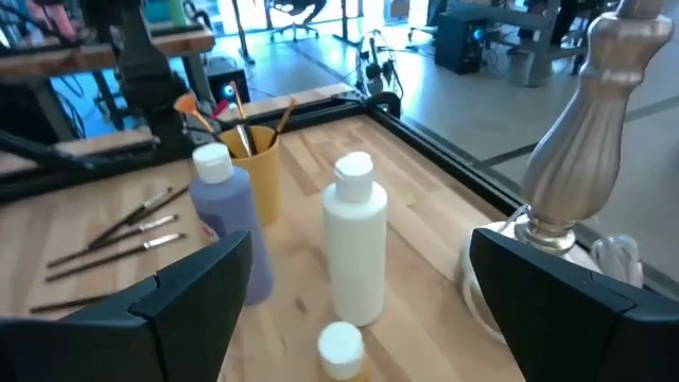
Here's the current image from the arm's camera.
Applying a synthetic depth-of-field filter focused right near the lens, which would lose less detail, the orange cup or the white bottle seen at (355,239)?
the white bottle
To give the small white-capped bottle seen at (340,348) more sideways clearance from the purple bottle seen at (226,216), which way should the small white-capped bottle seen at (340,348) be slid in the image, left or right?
right
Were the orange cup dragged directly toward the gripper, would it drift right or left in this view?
right
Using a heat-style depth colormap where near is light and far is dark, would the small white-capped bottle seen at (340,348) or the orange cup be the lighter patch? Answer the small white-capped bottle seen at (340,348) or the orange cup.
the small white-capped bottle
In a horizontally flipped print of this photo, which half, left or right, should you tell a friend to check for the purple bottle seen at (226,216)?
right
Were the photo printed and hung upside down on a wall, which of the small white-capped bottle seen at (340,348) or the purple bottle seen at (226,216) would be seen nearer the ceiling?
the small white-capped bottle
